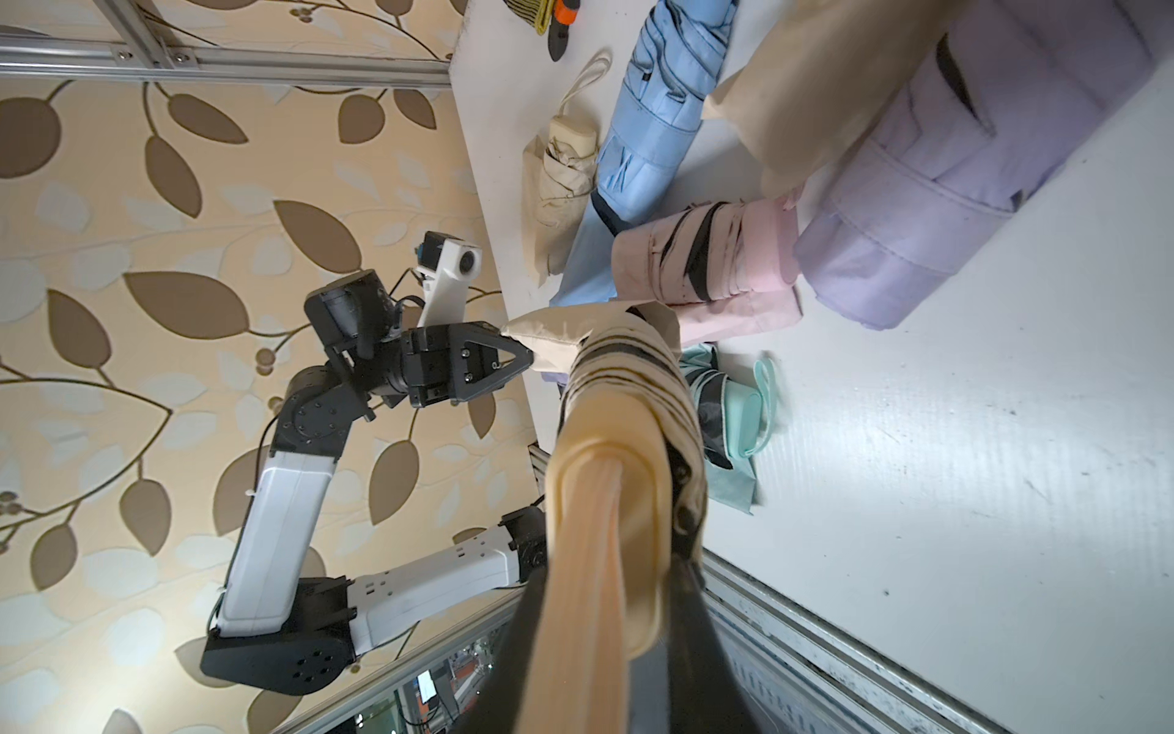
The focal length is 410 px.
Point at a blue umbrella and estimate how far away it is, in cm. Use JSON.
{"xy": [679, 54], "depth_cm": 26.7}
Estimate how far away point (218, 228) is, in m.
0.665
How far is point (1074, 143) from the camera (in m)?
0.145
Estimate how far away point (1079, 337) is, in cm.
16.9
